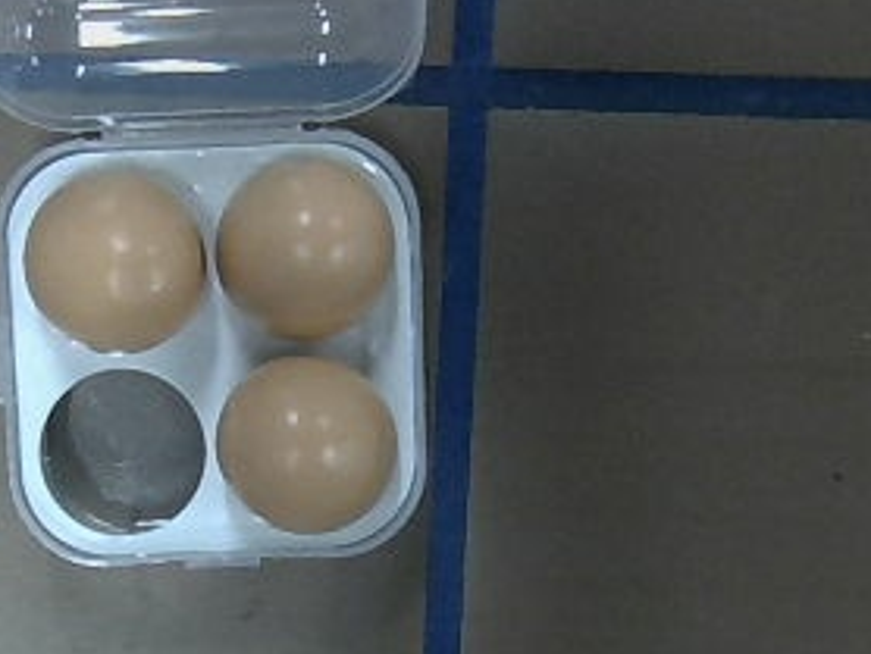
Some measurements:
Can you estimate how wide the brown egg at pixel (x=305, y=430) actually is? Answer in cm.
Answer:
4
Let me know the depth of the brown egg at pixel (x=305, y=430). Answer in cm.
Answer:
33
